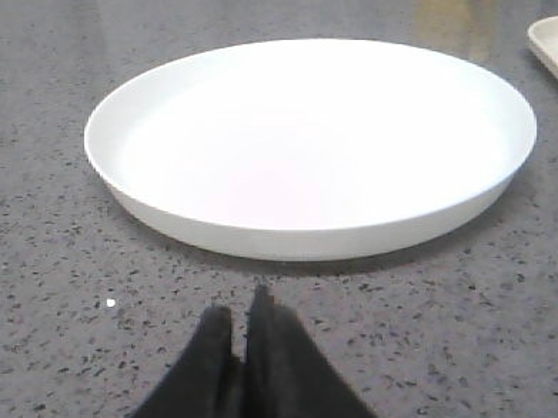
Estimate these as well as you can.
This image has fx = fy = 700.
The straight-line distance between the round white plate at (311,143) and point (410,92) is 66 millimeters.
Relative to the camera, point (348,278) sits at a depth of 229 millimeters.
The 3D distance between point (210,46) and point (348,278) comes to 260 millimeters.
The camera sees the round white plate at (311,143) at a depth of 314 millimeters.
